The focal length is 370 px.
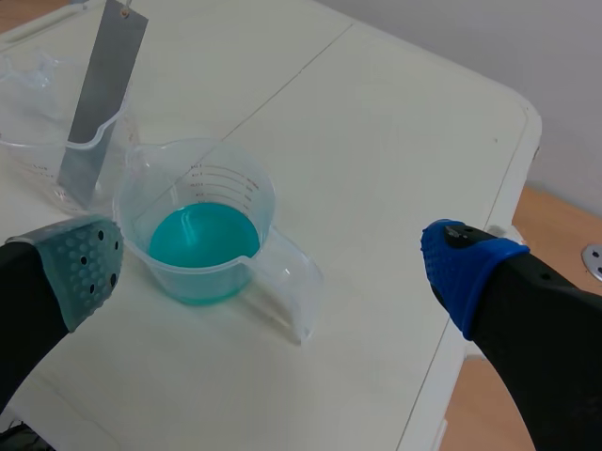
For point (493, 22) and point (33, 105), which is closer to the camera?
point (33, 105)

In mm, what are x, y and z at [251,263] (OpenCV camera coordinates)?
(-31, 23, 211)

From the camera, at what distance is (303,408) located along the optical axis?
24.3cm

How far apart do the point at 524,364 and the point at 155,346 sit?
23.7cm

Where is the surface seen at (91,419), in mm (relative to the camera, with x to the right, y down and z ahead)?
(-133, 122, 224)

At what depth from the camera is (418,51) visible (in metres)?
0.49

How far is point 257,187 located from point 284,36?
1.008ft

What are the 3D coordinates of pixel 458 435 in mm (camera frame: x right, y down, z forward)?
(173, 242, 414)

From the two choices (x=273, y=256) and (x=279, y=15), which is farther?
(x=279, y=15)

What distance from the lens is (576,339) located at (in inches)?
2.48

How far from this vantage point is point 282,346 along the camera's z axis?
0.26 meters

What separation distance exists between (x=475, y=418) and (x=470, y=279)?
0.42 m

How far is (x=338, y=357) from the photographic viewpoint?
10.35 inches

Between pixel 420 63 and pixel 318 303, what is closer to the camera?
pixel 318 303

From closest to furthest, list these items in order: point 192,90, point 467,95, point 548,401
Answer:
point 548,401, point 192,90, point 467,95

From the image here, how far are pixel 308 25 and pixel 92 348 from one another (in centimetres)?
45.3

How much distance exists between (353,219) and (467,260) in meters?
0.24

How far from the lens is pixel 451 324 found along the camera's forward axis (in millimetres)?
285

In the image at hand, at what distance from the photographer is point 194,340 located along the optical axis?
25.7 centimetres

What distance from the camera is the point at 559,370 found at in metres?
0.07

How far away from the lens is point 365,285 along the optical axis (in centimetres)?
29.7

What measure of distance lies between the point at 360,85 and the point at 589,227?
0.50 m

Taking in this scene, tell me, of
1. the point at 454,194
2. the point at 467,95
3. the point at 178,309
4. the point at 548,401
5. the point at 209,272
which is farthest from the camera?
the point at 467,95
